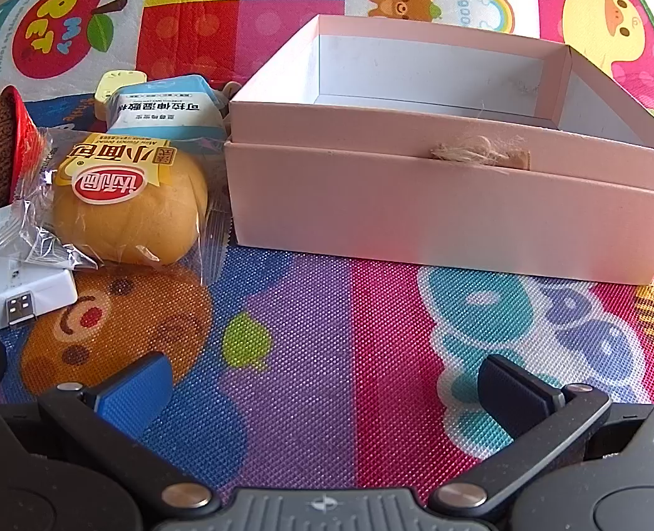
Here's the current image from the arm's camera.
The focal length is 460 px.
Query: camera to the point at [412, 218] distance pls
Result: 0.188 m
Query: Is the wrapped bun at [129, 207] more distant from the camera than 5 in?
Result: yes
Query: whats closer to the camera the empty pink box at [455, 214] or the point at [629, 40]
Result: the empty pink box at [455, 214]
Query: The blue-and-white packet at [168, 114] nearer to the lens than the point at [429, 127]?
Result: no
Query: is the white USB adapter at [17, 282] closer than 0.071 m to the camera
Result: no
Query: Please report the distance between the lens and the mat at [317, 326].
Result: 0.173 m
